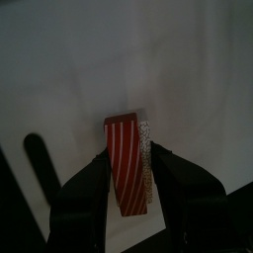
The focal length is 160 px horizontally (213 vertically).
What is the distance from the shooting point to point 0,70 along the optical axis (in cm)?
12.5
